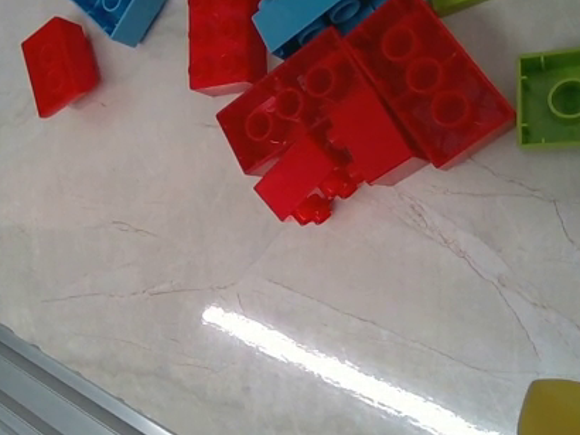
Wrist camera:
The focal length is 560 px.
If the camera were focused on the small red studded plastic block @ 61,64, would switching to the green brick @ 573,92 mean focusing nearer?
yes
Which way does the small red studded plastic block @ 61,64 slide in the picture if it's pulled toward the green brick @ 573,92, right or left?
right
If the green brick @ 573,92 were packed so it is in the same image column as the small red studded plastic block @ 61,64, would that mean pushing it left?
yes
Does the small red studded plastic block @ 61,64 fall short of being as far from the camera as the green brick @ 573,92?
no
